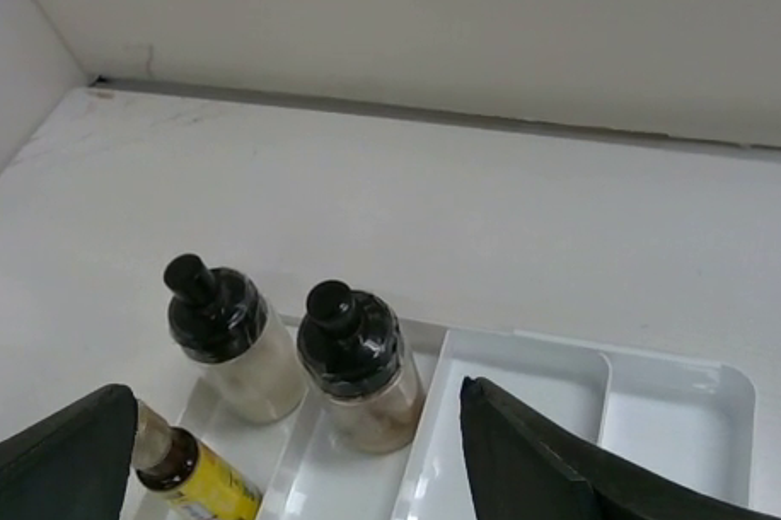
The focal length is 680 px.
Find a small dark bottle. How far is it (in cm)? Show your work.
Position in the image: (353, 346)
Opposite edges: (317, 386), (406, 342)
Size in pixels = √((406 - 317)² + (386 - 342)²) = 99 px
Physical size ≈ 5.4 cm
Distance from the camera = focal length × physical size / size in pixels = 680 × 5.4 / 99 = 37.1 cm
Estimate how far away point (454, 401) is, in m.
0.447
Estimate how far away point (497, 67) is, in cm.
55.4
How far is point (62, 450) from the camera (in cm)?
10.8
